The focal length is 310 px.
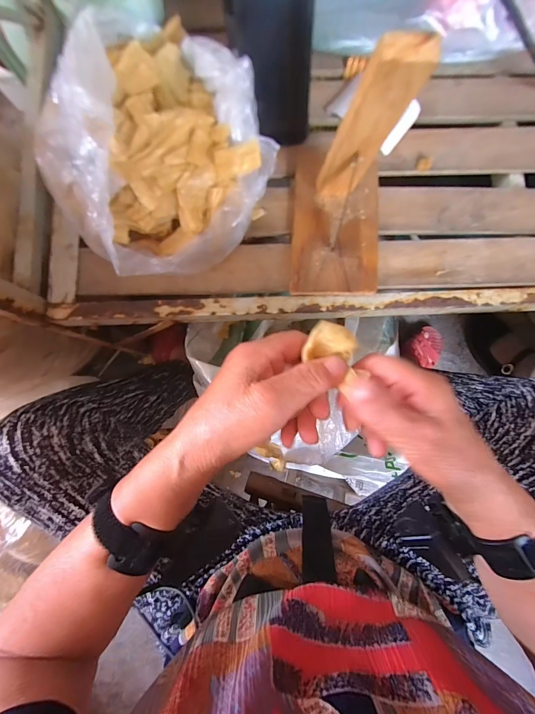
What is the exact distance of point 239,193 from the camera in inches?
12.77

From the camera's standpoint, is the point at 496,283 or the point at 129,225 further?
the point at 496,283

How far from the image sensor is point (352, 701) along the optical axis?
18.0cm

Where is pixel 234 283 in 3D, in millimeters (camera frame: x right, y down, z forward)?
(-40, -89, 369)

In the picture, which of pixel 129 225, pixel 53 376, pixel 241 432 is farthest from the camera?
pixel 53 376

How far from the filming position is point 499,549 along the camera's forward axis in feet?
0.701

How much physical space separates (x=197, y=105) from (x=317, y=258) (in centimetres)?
21.1

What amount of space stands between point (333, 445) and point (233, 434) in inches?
9.69

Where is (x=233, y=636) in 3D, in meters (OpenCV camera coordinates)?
(-0.025, 0.206, 0.226)

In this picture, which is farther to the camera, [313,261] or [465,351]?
[465,351]

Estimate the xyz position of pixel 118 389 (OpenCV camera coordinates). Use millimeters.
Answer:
(-214, 46, 440)

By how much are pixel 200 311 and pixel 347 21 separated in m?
0.372

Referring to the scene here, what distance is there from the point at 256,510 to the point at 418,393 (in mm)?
287

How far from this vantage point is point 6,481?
0.289m

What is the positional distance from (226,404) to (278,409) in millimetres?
33

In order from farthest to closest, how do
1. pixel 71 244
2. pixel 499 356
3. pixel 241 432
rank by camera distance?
pixel 499 356
pixel 71 244
pixel 241 432

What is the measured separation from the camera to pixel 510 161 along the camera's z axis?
0.406 meters

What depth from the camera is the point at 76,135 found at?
273 mm

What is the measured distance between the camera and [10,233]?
337mm

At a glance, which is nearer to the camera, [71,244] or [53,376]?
[71,244]

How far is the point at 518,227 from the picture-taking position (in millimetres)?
393

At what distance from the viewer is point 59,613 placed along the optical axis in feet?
0.629
